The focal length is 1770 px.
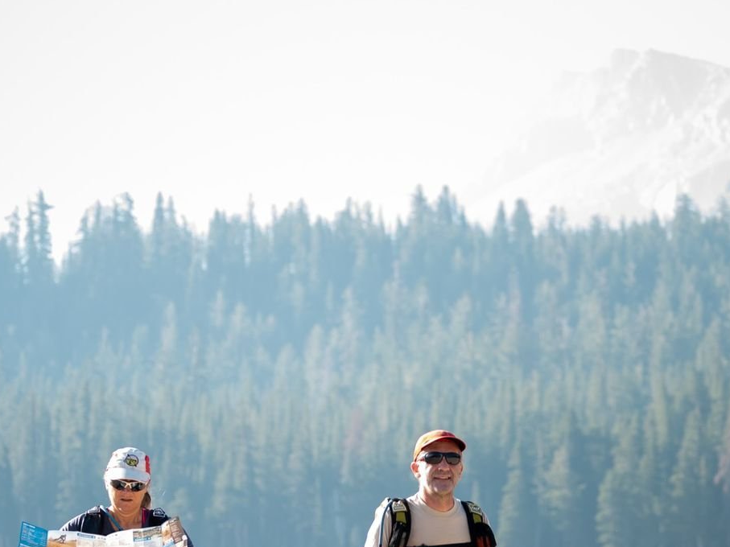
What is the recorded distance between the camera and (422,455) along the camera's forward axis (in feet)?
36.2

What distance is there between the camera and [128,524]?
11.8 metres

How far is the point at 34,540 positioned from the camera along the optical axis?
38.0ft

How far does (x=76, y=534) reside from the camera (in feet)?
37.3

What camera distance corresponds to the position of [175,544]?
37.1 ft

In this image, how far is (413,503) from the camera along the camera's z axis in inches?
434
